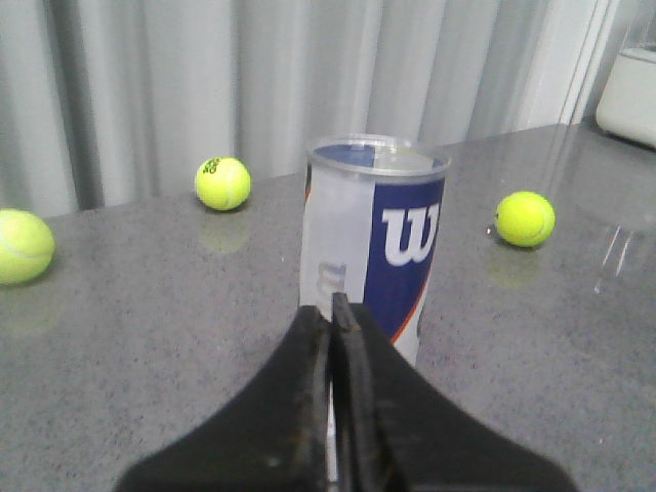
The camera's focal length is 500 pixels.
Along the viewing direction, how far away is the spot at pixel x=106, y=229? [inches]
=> 21
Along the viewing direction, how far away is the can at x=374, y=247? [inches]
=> 10
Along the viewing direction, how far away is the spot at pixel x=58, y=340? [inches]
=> 15
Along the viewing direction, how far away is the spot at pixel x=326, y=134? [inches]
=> 29
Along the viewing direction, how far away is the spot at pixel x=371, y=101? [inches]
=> 30
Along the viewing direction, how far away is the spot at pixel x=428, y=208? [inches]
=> 10
